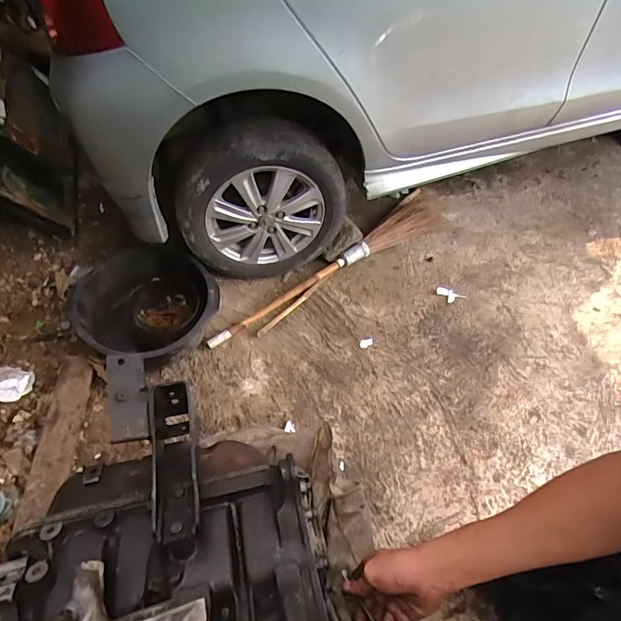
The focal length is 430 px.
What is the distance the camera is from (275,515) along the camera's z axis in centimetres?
50.6

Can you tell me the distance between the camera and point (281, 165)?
4.228 feet

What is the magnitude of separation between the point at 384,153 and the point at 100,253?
112.9cm

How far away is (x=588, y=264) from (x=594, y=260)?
36 millimetres

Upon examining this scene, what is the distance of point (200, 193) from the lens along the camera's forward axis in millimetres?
1293

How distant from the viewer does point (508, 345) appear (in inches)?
57.07

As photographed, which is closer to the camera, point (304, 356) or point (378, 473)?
point (378, 473)

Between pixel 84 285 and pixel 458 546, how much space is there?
4.239 ft

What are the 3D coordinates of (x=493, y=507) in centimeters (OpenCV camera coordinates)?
(49.8, 53.6, 117.8)

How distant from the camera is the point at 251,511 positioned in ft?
1.734

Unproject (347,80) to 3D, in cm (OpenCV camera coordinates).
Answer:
(9.5, -59.4, 112.3)

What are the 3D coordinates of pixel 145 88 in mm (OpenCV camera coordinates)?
(-404, -543, 1061)

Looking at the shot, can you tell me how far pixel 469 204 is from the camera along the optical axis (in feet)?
5.990

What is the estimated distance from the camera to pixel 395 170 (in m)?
1.394

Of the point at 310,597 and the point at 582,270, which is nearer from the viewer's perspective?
the point at 310,597

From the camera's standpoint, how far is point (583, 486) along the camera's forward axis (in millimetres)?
403

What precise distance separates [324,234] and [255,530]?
1.182 metres

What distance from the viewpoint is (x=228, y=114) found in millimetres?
1332

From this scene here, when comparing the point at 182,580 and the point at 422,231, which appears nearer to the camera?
the point at 182,580

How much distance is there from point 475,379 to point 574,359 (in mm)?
332

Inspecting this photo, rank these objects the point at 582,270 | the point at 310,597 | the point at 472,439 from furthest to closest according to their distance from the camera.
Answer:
1. the point at 582,270
2. the point at 472,439
3. the point at 310,597

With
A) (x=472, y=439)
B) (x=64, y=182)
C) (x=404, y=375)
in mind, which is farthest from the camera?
(x=64, y=182)

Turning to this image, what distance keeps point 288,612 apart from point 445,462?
2.991 feet
